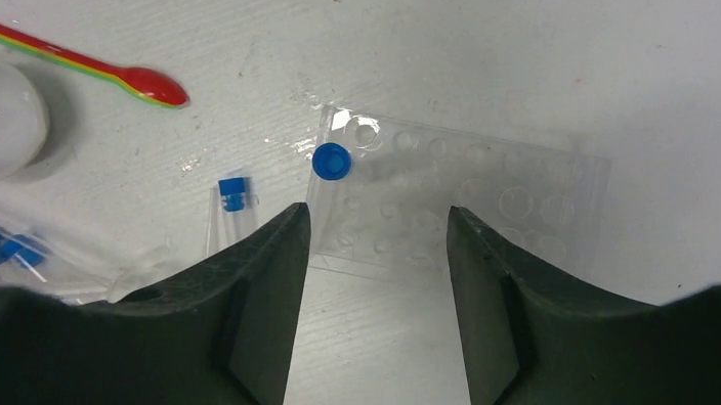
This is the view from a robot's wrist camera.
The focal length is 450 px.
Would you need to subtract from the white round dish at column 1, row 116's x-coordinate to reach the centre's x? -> no
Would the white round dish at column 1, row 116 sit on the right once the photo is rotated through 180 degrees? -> yes
